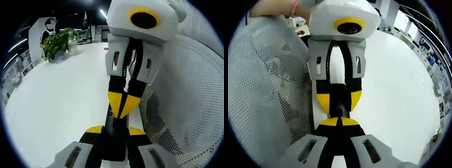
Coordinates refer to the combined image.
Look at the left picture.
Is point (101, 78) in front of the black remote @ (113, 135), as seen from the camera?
nope
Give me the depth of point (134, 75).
About 10.6 cm.
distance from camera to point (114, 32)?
7.7 cm, roughly.
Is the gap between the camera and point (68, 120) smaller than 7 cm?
nope
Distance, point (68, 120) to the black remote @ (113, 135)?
11.0 cm
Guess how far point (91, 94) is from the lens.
Its depth is about 19.4 cm.
